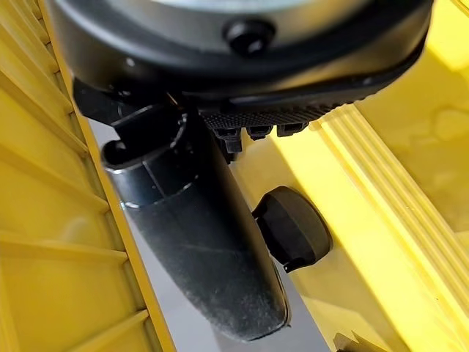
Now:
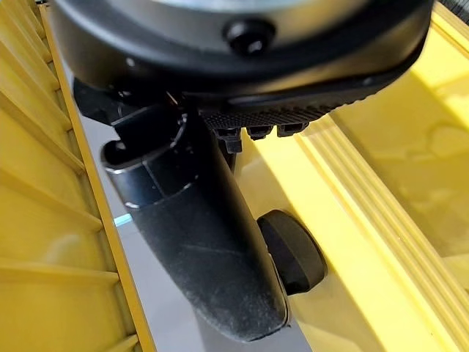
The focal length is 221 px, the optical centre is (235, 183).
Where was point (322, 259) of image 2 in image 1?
[328, 234]
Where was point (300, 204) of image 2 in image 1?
[306, 179]
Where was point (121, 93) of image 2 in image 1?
on the gripper
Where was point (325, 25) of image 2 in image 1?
on the gripper
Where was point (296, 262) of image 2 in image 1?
[302, 237]
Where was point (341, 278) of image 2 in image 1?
[347, 251]
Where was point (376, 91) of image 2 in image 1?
on the gripper
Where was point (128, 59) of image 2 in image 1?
on the gripper
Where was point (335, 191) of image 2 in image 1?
[343, 163]
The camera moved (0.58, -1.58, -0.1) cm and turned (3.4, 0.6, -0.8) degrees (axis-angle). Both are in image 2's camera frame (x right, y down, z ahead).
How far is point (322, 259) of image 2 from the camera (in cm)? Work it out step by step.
Same point in image 1: (328, 234)
Lens distortion: small
Without the rotation = (328, 234) rotated by (-3.4, -0.6, 0.8) degrees = (326, 249)
Parallax in y = 249 - 259 = -10 px
Pixels from centre = 249 - 183 = 66 px
Depth = (focal length * move down - pixels from centre * move ahead) / parallax = (221 * (-1.58) - 66 * (-0.1)) / (-10) = (-349.18 - (-6.6)) / (-10) = -342.58 / (-10) = 34.3 cm
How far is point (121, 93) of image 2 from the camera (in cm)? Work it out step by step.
Same point in image 1: it moves with the camera, so can't triangulate
Depth ~ 5.7 cm
